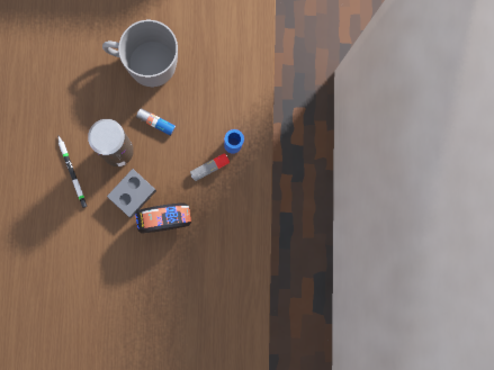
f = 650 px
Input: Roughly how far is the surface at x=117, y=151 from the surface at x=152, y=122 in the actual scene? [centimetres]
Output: 13.4 cm
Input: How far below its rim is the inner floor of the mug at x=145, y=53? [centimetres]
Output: 8.0 cm
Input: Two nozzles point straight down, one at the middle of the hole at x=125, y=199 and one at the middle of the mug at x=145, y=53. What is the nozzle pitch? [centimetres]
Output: 23.5 cm
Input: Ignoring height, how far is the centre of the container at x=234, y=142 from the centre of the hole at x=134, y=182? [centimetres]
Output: 17.3 cm
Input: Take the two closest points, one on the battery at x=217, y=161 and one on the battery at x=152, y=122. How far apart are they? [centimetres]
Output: 6.8 cm
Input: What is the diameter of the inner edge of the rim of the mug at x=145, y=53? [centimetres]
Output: 8.7 cm
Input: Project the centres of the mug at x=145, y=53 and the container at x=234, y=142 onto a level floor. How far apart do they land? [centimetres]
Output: 19.3 cm
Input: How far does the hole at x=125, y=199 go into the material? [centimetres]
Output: 0.9 cm
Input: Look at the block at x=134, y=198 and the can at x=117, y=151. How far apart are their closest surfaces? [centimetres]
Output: 1.7 cm
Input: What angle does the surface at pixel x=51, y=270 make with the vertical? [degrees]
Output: 90 deg
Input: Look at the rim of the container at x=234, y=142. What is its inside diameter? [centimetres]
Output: 2.1 cm
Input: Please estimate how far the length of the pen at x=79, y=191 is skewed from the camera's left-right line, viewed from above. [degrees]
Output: 68 deg
